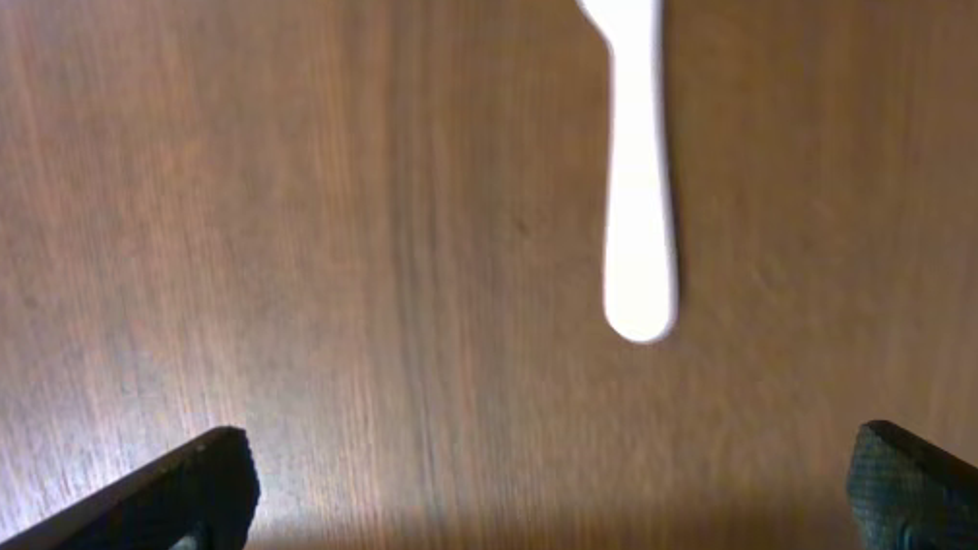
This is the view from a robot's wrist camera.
**Question:** Would a 60 mm advance of the TCP along its approach vector fall short of the white utensil seen at (638, 194)?
**Answer:** Yes.

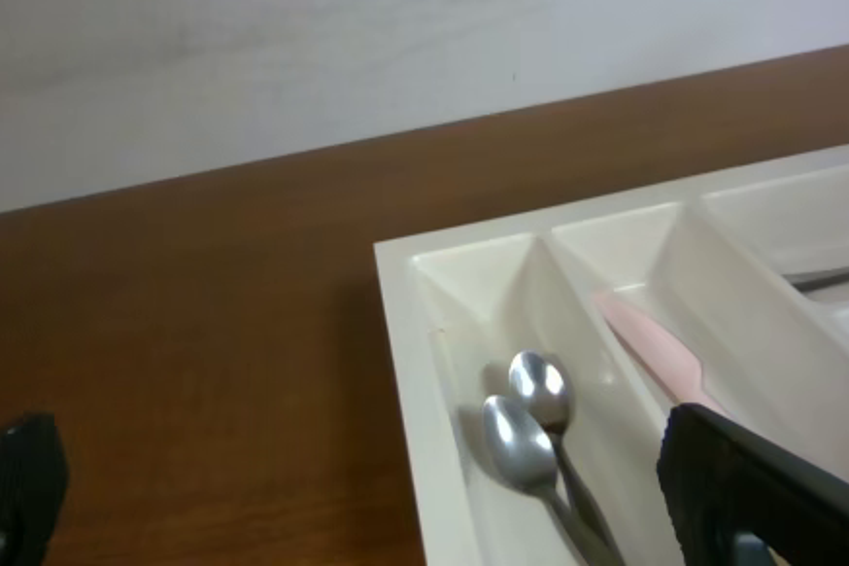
**Question:** Would a 120 mm advance of the TCP along its approach vector fall short of the pink utensil seen at (647, 349)?
**Answer:** Yes.

